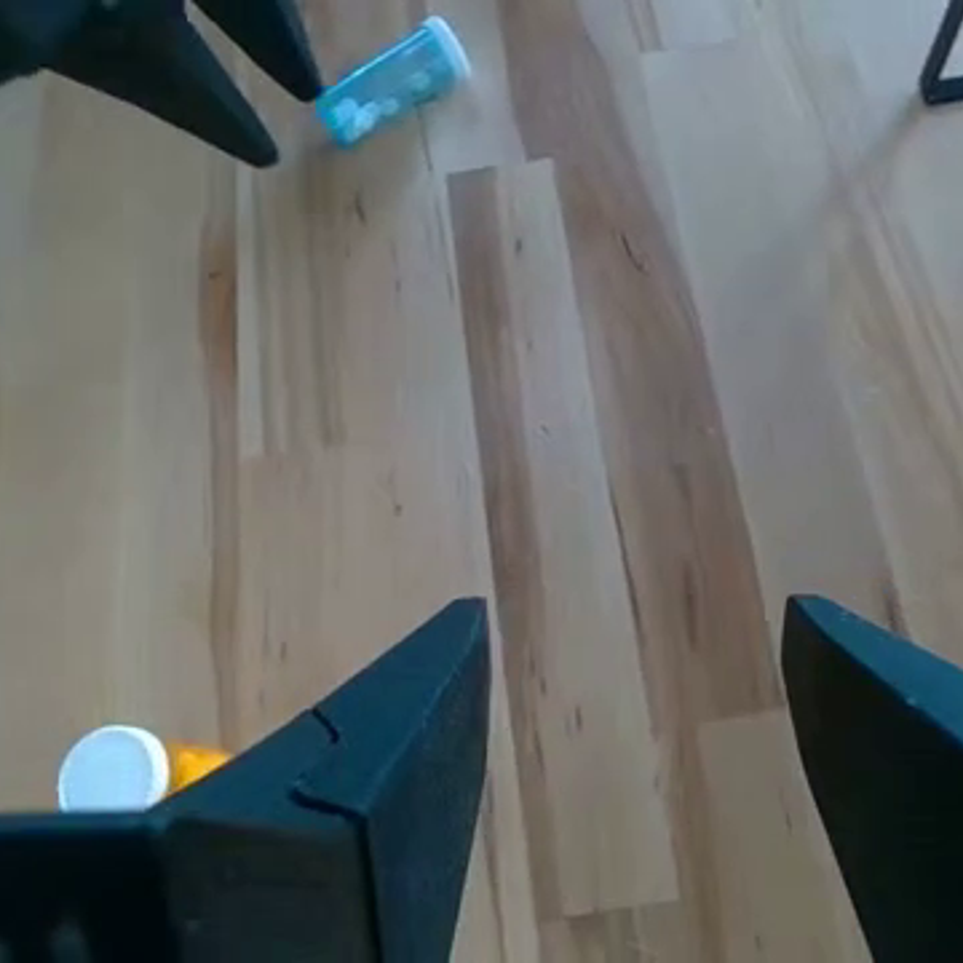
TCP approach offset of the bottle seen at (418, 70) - 0.297 m.
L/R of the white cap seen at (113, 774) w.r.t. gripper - Left.
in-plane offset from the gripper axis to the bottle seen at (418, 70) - Left: 0.073 m / up: 0.090 m.
